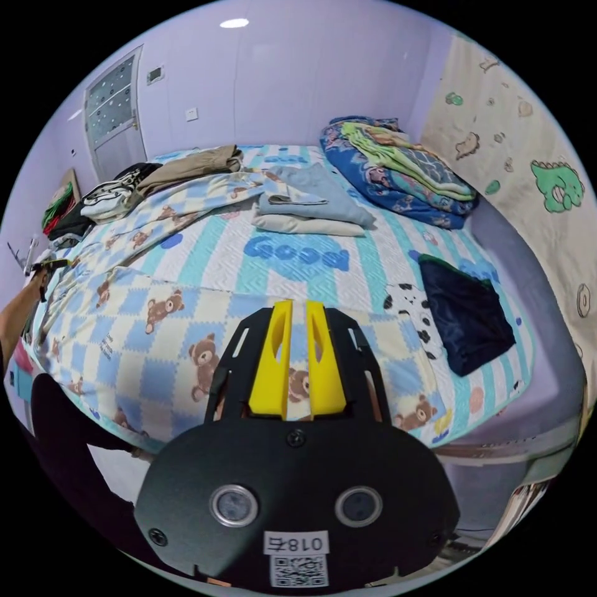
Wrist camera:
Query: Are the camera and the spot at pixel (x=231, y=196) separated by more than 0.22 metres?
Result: yes
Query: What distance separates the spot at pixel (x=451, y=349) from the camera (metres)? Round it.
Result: 0.26 metres
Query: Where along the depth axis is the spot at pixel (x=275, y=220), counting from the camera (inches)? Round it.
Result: 15 inches
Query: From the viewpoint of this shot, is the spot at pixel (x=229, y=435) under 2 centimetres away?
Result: no
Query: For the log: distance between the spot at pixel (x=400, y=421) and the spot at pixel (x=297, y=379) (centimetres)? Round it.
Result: 17 centimetres
